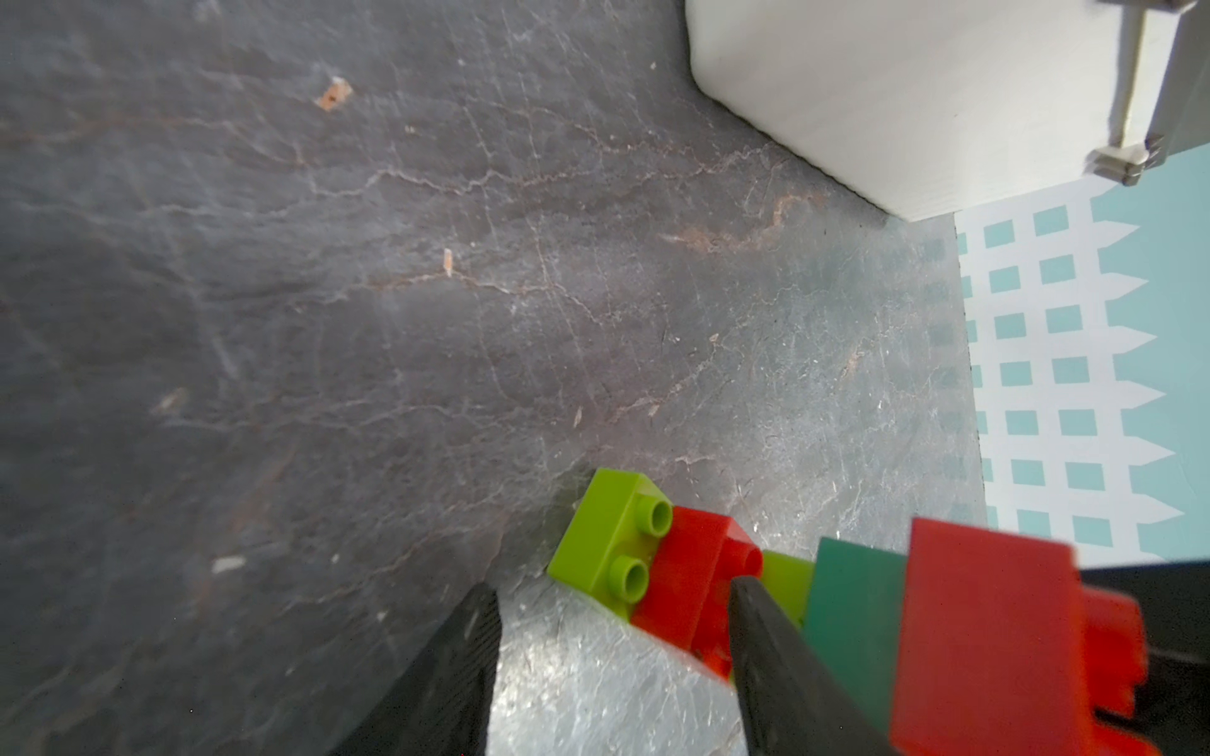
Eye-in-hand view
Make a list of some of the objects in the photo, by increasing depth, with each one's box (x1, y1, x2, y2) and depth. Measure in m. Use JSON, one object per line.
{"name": "red toy block", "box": [631, 507, 763, 678], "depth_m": 0.103}
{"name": "green toy block", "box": [547, 468, 673, 621], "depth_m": 0.108}

